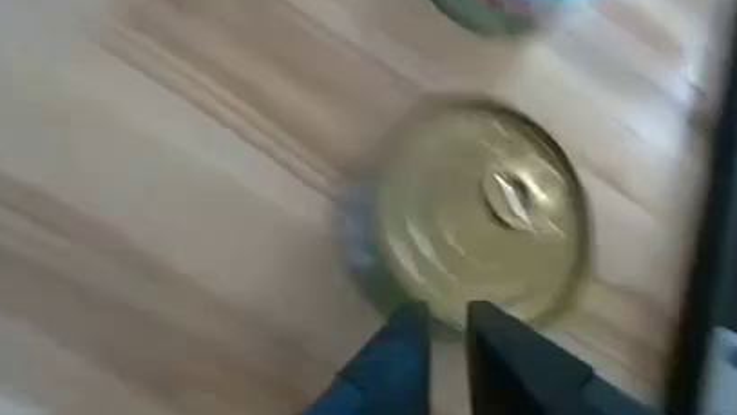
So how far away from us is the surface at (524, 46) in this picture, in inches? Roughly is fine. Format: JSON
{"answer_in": 11}
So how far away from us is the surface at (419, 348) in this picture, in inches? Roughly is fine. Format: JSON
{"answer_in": 3}
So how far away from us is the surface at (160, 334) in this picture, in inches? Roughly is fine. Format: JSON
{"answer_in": 7}
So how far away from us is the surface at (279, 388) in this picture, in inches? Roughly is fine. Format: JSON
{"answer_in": 7}
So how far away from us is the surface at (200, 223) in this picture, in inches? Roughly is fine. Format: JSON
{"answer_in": 8}
